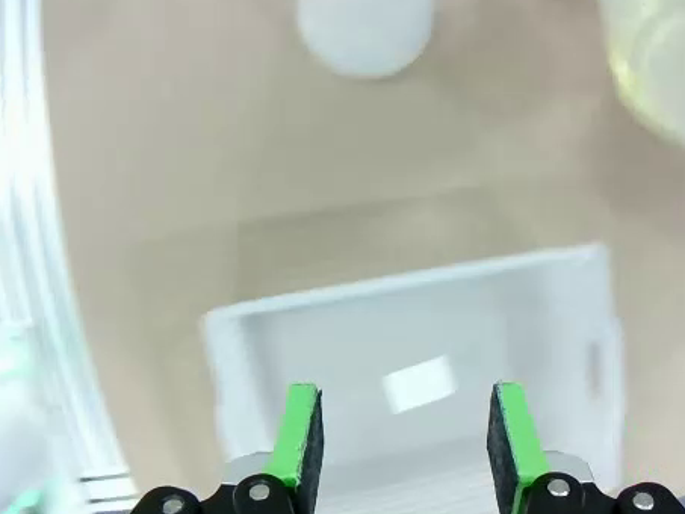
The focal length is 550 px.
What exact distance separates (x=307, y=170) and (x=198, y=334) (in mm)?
154

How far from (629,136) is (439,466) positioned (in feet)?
1.125

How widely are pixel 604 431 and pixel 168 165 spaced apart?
1.393 ft

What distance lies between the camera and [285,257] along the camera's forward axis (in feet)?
1.388

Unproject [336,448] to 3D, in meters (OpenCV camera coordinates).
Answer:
(-0.007, 0.159, 0.441)

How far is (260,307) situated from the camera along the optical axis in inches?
14.93

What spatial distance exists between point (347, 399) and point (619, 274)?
0.876 feet

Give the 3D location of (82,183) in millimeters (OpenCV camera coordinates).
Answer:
(-206, -59, 400)

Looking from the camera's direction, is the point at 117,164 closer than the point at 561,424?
Yes

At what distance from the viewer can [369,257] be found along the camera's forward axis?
429 mm

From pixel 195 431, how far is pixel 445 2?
40.9cm

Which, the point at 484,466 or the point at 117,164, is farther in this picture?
the point at 484,466

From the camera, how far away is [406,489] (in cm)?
45.0

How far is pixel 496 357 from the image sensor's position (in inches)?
17.60

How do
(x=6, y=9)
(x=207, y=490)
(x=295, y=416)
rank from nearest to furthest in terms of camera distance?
(x=295, y=416), (x=207, y=490), (x=6, y=9)

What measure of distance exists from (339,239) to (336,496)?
22.1 cm

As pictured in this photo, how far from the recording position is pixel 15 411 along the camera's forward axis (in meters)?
0.505

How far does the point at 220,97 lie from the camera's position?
0.405m

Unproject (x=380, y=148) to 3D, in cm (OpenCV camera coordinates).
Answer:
(2.9, -8.4, 42.2)

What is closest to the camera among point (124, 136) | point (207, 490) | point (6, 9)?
point (124, 136)

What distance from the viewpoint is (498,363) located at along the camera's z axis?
1.468 feet

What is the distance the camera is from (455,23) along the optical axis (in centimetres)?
41.8

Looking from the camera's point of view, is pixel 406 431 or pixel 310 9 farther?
pixel 406 431
